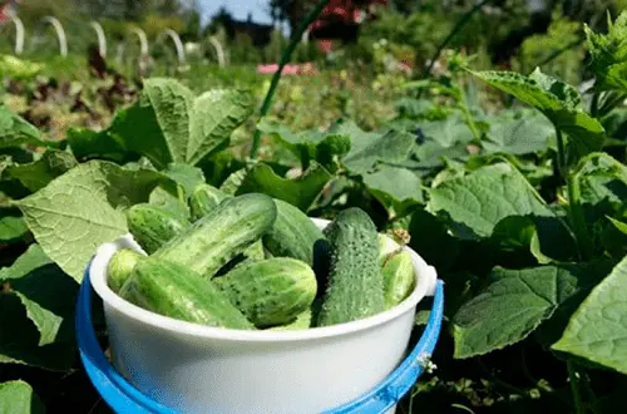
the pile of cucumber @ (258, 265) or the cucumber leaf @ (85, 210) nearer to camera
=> The pile of cucumber
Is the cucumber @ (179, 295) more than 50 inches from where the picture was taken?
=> No
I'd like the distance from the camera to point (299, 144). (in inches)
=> Around 48.4 inches
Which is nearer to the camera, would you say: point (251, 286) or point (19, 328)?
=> Point (251, 286)
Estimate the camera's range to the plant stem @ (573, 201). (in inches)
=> Around 39.3 inches
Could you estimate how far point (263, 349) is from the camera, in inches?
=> Around 32.0 inches
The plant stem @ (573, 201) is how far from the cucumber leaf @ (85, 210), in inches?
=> Around 15.5 inches
